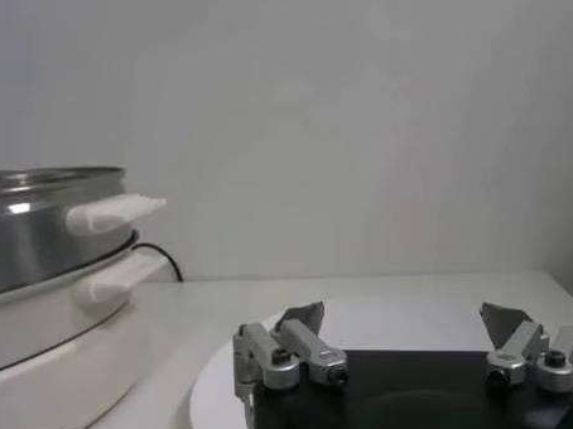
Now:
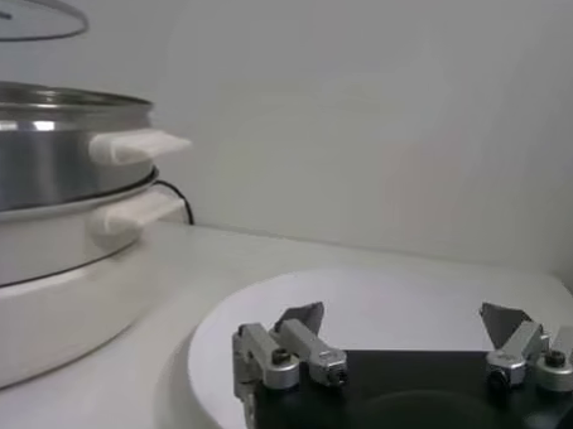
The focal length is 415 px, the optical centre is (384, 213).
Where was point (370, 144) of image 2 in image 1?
[342, 174]
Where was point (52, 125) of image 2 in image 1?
[27, 206]
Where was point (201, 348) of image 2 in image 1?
[203, 400]
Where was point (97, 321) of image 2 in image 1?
[95, 391]
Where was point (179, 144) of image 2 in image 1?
[155, 204]
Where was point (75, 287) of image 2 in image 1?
[68, 360]
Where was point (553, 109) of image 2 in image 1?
[508, 113]
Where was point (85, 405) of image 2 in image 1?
out of view
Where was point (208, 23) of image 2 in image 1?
[169, 85]
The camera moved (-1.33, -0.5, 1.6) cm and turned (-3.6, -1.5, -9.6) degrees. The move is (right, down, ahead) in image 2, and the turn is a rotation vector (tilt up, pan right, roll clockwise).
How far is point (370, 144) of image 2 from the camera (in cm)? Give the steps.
In image 1: (342, 174)
Lens distortion: small
With the camera's turn undone = (342, 174) rotated by (3.6, 1.5, 9.6) degrees = (362, 142)
Parallax in x = 362 - 370 = -8 px, too small to triangulate
Depth by eye ~ 65.1 cm
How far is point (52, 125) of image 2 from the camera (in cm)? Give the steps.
In image 1: (27, 206)
Lens distortion: small
With the camera's turn undone = (27, 206) rotated by (3.6, 1.5, 9.6) degrees = (51, 123)
Parallax in y = 123 - 125 = -2 px, too small to triangulate
Depth by eye ~ 29.8 cm
